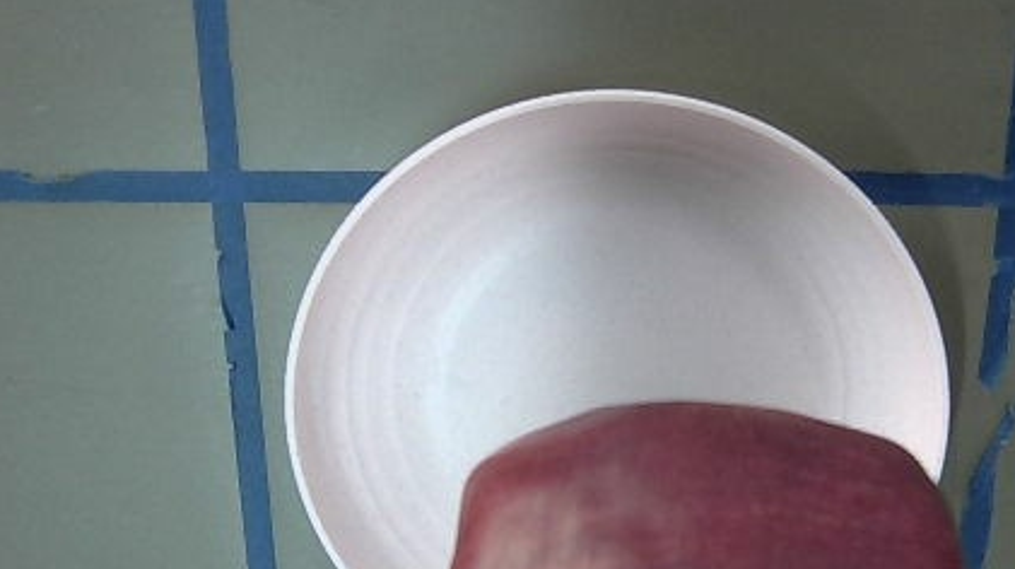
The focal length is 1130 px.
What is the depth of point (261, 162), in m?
0.344
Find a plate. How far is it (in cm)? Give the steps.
Pixel: (587, 249)
Edges: (284, 404), (900, 244)
Size in pixels = sqrt((900 - 284)**2 + (404 - 244)**2) = 636 px
True size ~ 18.5 cm
Depth = focal length * true size / size in pixels = 1130 * 18.5 / 636 = 32.9 cm
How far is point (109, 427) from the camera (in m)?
0.373
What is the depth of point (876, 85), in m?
0.330
